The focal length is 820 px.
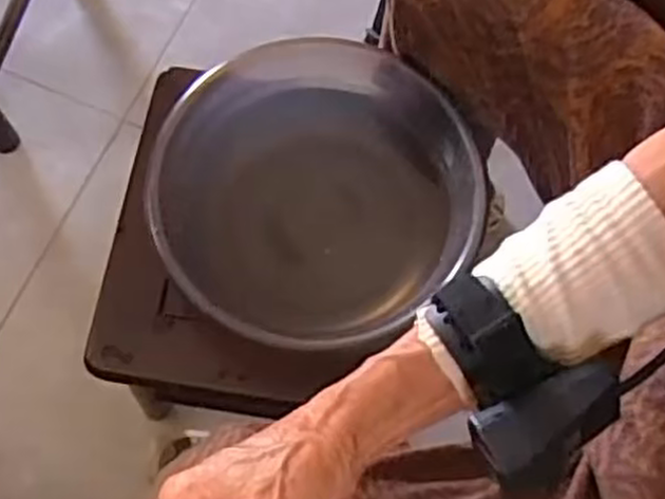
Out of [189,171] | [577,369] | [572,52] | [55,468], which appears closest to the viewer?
[577,369]

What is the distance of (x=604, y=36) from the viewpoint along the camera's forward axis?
514 mm

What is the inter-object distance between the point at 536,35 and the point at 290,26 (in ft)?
1.835

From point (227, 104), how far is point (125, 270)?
154 mm

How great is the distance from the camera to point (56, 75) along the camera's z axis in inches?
39.01

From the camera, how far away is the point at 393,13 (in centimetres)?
57.7

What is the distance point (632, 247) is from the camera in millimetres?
377

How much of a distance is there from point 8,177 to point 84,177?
87 millimetres

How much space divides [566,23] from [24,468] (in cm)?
70.0

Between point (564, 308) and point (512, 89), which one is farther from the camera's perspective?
point (512, 89)

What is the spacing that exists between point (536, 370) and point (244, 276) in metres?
0.280

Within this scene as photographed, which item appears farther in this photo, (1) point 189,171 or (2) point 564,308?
(1) point 189,171

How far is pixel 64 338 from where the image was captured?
0.890 m

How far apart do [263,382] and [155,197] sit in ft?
0.536

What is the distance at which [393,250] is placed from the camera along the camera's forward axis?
2.146 feet

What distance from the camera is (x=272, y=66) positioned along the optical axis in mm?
626

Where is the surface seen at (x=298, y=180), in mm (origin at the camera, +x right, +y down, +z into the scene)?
(-28, -55, 643)

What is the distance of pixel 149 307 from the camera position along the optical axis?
638mm

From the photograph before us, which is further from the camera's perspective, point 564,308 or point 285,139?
point 285,139

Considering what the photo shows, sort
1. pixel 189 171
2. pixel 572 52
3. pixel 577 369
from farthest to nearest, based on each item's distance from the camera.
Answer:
pixel 189 171
pixel 572 52
pixel 577 369

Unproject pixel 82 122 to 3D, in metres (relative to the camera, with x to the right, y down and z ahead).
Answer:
(-0.302, -0.154, 0.973)

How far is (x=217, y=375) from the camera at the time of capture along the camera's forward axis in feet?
2.056

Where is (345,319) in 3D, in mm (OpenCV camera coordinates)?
(9, 52, 625)
